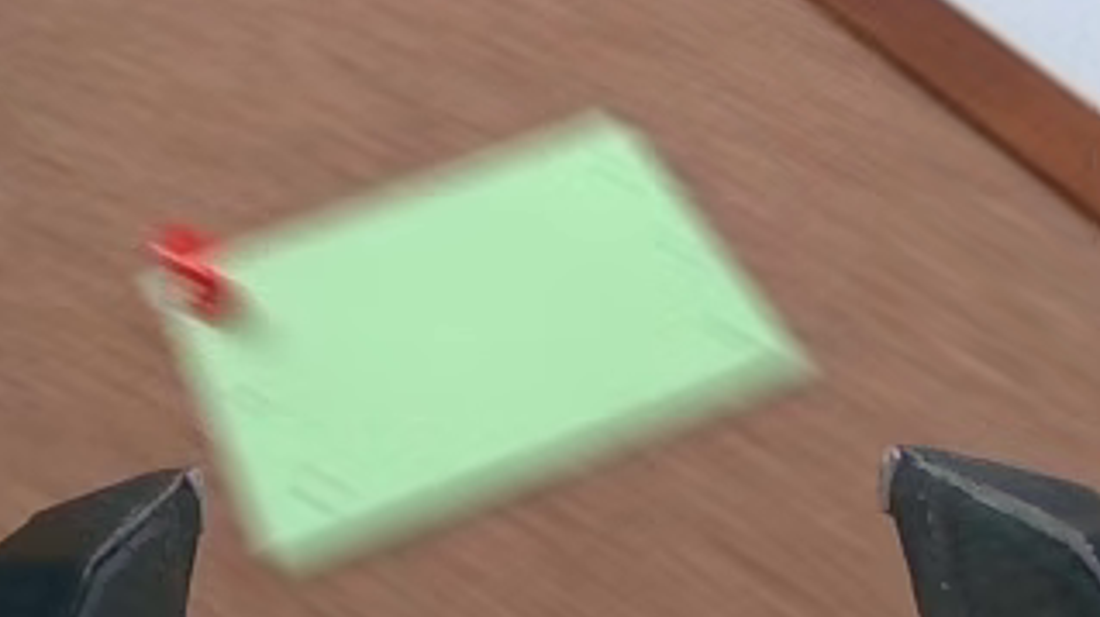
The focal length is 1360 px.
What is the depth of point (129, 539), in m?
0.086
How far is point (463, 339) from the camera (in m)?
0.185
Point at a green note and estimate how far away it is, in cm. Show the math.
Position in the image: (446, 342)
Edge pixels: (212, 430), (715, 240)
Size in the image = sqrt((715 - 212)**2 + (430 - 240)**2) = 538 px
Physical size ~ 7.7 cm
Distance = focal length * physical size / size in the image = 1360 * 7.7 / 538 = 19.5 cm
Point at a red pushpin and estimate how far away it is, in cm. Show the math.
Position in the image: (184, 256)
Edge pixels: (167, 228), (225, 310)
Size in the image = sqrt((225 - 167)**2 + (310 - 228)**2) = 100 px
Physical size ~ 1.5 cm
Distance = focal length * physical size / size in the image = 1360 * 1.5 / 100 = 20.4 cm
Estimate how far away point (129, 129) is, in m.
0.209
